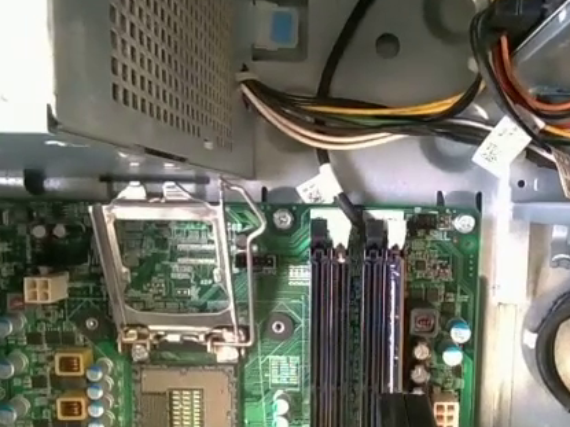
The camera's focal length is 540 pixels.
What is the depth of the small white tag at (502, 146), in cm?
18.7
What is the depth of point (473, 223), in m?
0.216
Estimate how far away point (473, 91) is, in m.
0.201
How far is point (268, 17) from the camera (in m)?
0.215
